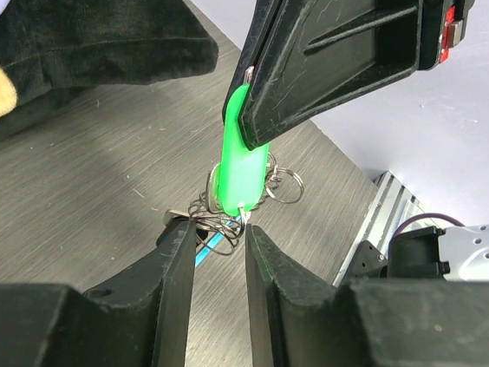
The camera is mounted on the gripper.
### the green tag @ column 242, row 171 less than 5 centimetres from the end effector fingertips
Yes.

